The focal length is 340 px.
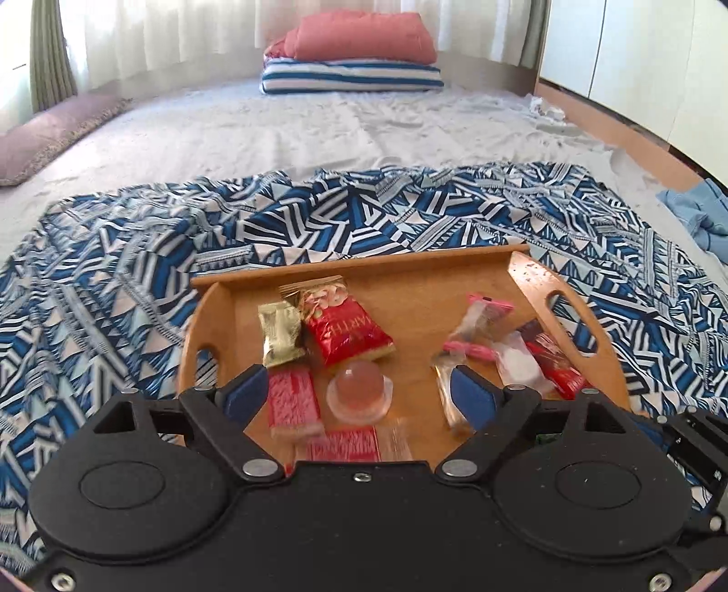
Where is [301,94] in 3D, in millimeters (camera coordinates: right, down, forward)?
(-203, -639, 986)

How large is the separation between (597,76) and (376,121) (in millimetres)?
981

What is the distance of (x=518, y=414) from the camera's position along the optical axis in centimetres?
7.9

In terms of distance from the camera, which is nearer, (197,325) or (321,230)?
(197,325)

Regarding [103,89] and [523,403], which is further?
[103,89]

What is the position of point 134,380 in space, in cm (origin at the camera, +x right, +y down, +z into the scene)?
(-19.9, 8.2, 24.0)

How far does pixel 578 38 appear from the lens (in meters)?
0.898

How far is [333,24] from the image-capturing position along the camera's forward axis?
0.951 m

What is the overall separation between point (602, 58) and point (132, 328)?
1.562 metres

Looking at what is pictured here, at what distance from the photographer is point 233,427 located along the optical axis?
2.93 inches

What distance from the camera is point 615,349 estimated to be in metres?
0.295

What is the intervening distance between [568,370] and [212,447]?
11.56 inches

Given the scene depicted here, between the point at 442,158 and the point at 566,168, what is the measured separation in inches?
11.70

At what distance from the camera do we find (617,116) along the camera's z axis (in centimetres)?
89.0

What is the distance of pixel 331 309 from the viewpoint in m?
0.268

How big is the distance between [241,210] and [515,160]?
1.919 ft

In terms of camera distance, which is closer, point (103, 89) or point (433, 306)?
point (433, 306)

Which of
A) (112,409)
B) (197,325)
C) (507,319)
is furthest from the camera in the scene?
(507,319)

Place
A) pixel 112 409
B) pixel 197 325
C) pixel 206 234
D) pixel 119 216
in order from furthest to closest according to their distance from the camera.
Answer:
pixel 119 216, pixel 206 234, pixel 197 325, pixel 112 409

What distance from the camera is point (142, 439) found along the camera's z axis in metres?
0.060

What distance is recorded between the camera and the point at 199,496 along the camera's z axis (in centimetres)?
4.7

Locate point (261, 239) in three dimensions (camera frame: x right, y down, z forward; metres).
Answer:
(-0.121, -0.057, 0.395)

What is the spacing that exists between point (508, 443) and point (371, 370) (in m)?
0.173
